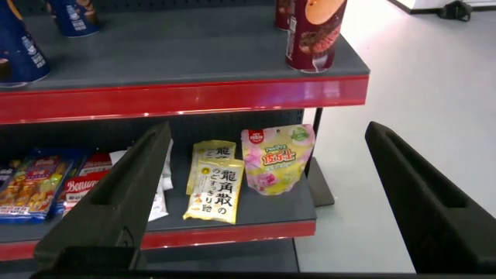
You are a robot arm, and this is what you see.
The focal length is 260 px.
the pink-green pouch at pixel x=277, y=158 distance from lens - 61.3 cm.
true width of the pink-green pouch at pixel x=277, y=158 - 16.4 cm.
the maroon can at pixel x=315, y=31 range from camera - 29.5 cm.
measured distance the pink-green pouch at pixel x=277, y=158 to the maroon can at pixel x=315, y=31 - 36.1 cm.
